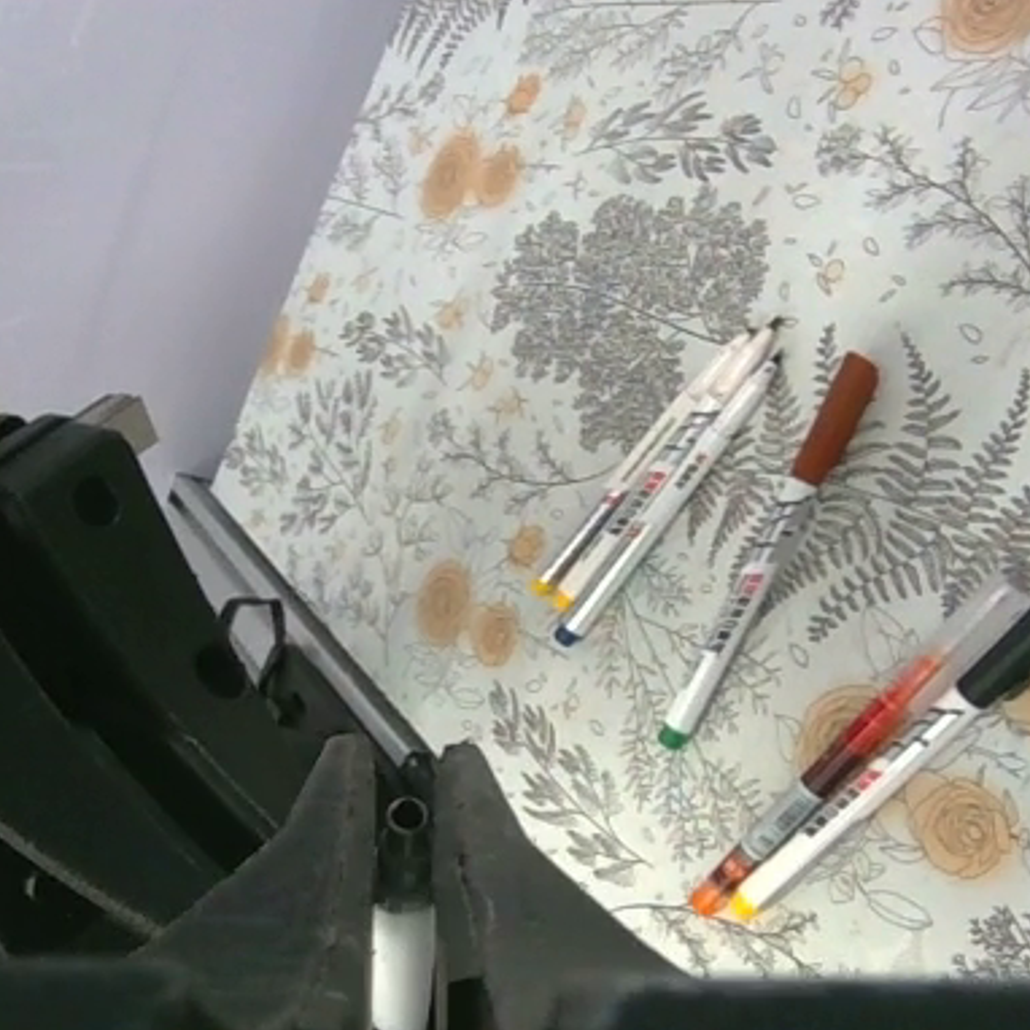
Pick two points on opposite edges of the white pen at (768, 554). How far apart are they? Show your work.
Physical span: about 14.0 cm
Opposite edges: (668, 747), (869, 362)
Apparent span = sqrt((869 - 668)^2 + (747 - 362)^2) = 434 px
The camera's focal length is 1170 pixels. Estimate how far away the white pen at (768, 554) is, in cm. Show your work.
Distance = focal length * physical span / apparent span = 1170 * 14.0 / 434 = 37.7 cm
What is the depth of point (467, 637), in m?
0.51
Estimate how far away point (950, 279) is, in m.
0.35
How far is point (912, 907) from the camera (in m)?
0.33
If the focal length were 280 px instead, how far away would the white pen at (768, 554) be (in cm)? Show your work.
Distance = focal length * physical span / apparent span = 280 * 14.0 / 434 = 9.0 cm
